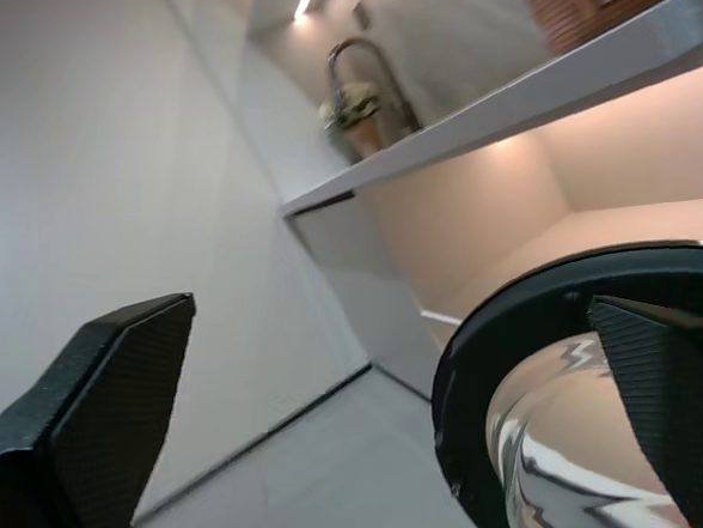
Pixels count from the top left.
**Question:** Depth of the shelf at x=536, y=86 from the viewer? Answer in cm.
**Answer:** about 43.4 cm

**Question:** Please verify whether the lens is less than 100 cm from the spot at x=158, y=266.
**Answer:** no

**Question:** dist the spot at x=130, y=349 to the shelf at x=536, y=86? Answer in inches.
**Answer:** about 17.6 in

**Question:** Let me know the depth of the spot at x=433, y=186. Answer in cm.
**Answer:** about 99.7 cm

